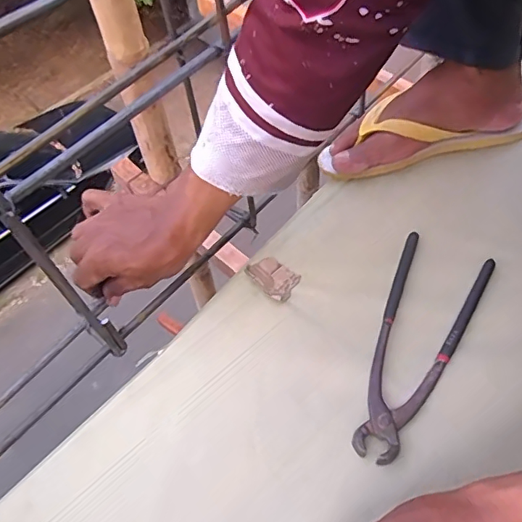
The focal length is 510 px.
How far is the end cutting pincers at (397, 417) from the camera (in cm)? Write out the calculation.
Endpoints: (493, 259), (359, 456)
Actual span ~ 20.2 cm
Apparent span = sqrt((493 - 359)**2 + (456 - 259)**2) = 238 px
Distance from the camera = focal length * actual span / apparent span = 510 * 20.2 / 238 = 43.3 cm
